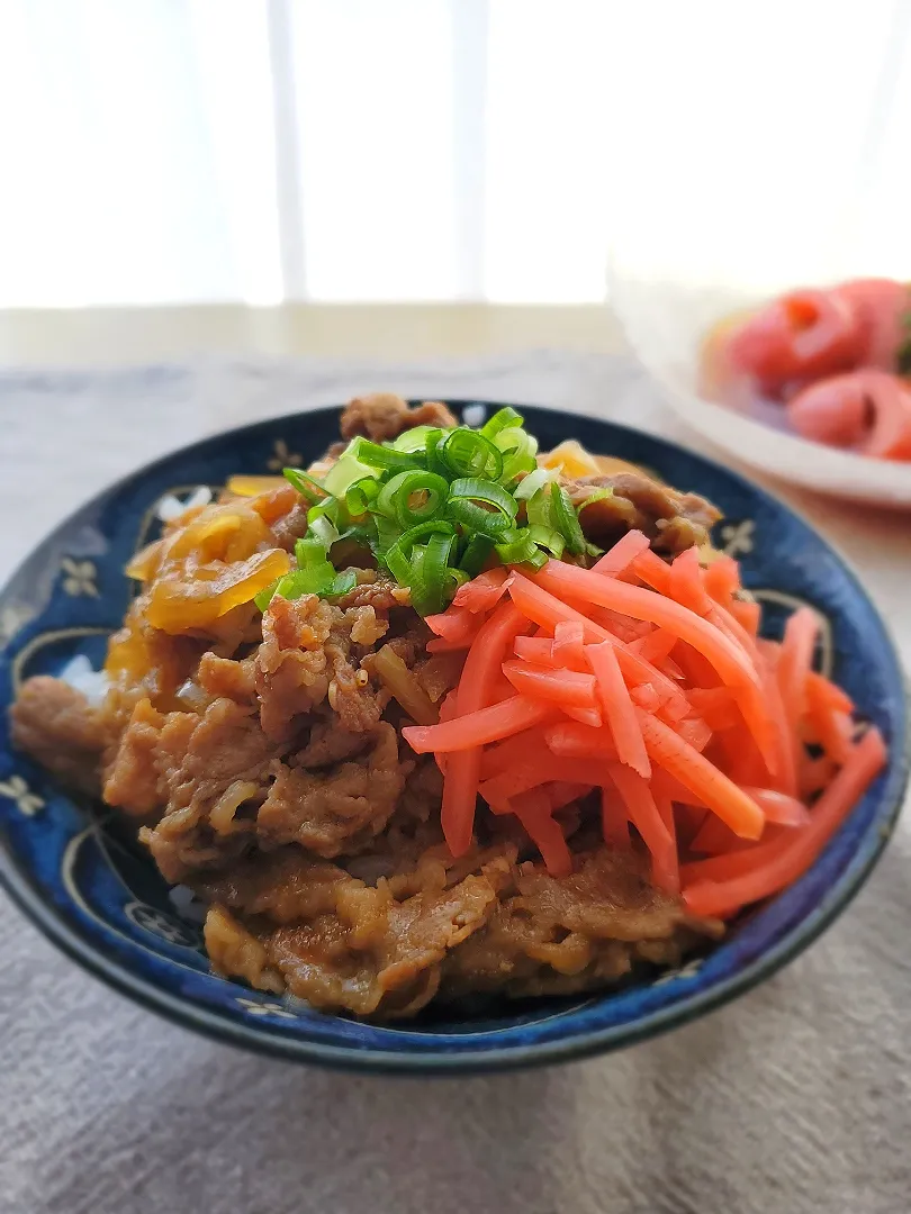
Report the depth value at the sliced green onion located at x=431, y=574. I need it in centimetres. 26 cm
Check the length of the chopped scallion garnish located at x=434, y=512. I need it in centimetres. 7 cm
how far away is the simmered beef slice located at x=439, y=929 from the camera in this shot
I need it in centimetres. 24 cm
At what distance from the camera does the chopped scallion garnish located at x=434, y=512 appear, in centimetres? 27 cm
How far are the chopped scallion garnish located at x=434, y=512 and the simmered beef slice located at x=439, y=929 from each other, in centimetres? 8 cm
